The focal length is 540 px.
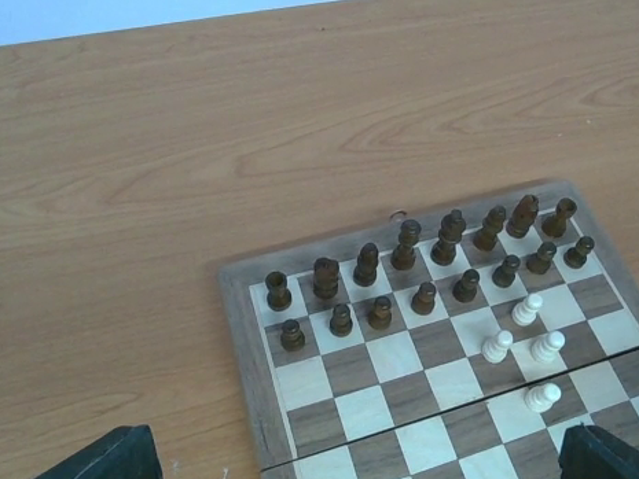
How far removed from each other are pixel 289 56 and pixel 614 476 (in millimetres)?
511

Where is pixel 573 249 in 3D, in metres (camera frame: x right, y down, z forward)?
(0.184, 0.007, 0.376)

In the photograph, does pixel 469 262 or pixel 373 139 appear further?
pixel 373 139

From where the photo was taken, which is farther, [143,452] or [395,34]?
[395,34]

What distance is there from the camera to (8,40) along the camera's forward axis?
1.769 feet

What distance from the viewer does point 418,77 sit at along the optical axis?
0.517 metres

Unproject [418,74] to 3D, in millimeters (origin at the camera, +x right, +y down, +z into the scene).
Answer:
(96, -158, 519)

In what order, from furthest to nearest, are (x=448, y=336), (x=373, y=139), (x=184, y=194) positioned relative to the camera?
(x=373, y=139) → (x=184, y=194) → (x=448, y=336)

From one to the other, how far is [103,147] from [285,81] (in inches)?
6.76

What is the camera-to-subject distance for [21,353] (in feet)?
1.238

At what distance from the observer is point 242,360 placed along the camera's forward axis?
1.140 feet

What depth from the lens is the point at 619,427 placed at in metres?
0.320

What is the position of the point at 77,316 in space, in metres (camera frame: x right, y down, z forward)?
(-0.172, 0.055, 0.391)

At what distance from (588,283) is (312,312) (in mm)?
199

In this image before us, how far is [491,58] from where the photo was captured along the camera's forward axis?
53.2cm

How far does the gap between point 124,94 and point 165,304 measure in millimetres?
221

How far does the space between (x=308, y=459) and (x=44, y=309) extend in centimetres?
22.1

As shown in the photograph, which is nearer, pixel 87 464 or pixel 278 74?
pixel 87 464

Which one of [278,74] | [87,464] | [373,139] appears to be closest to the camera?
[87,464]

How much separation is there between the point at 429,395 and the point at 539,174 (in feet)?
0.761

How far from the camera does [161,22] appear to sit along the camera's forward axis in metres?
0.557

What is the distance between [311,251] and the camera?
39.0cm

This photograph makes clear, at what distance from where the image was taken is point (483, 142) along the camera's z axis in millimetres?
475
